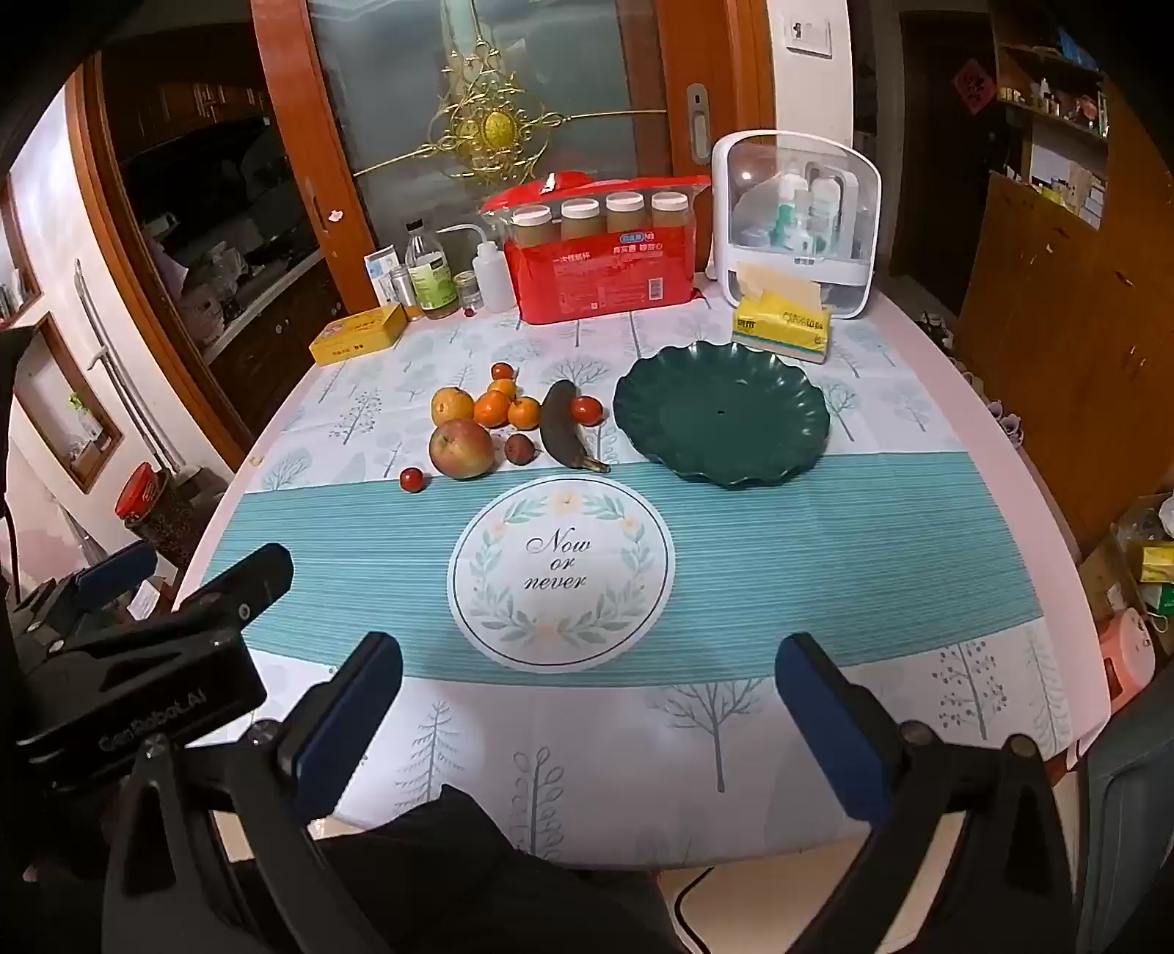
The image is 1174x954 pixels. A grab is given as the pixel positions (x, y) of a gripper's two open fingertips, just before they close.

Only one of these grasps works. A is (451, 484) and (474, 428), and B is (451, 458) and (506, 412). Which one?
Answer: A

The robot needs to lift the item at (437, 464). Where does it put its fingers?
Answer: [[433, 478], [494, 431]]

